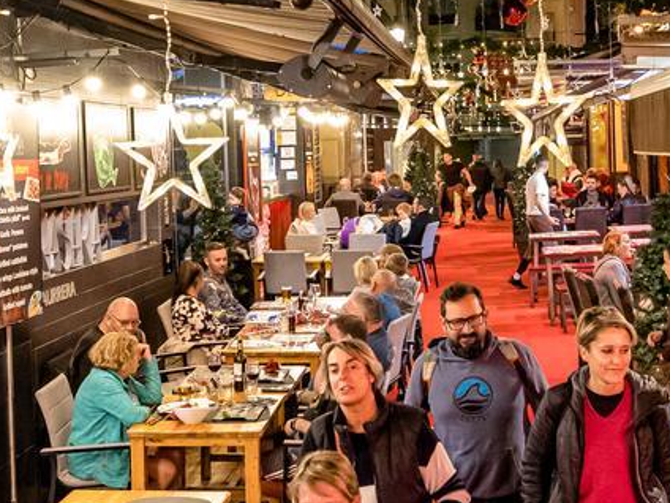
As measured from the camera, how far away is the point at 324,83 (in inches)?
399

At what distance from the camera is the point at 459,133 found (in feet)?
121

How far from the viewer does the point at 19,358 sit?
25.9 feet

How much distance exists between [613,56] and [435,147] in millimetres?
25151

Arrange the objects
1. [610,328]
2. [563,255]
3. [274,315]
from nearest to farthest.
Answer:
[610,328] < [274,315] < [563,255]

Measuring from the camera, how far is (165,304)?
1078 cm

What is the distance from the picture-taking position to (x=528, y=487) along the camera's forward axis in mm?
4297

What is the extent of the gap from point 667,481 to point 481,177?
3215 cm

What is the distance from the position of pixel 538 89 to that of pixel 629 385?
4.30ft

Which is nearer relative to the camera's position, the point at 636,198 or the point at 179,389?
the point at 179,389

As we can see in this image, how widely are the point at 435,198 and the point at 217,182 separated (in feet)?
52.9

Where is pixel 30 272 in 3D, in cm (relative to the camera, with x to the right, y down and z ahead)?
(-221, 14, 793)

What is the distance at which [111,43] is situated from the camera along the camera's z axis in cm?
980

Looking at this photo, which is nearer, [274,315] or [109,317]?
[109,317]

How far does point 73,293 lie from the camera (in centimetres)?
900

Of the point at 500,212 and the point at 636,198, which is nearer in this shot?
the point at 636,198

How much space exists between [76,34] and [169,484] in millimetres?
4329

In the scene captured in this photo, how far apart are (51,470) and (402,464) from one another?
4.17m

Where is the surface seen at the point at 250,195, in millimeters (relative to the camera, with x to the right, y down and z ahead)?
(-1332, -938, 16993)

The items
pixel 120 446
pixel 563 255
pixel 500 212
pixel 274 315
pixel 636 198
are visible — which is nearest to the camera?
pixel 120 446

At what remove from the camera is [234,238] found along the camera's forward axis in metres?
13.2

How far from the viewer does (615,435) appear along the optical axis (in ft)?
13.6

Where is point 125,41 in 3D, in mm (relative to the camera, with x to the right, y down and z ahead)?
(-1743, -1786, 8849)
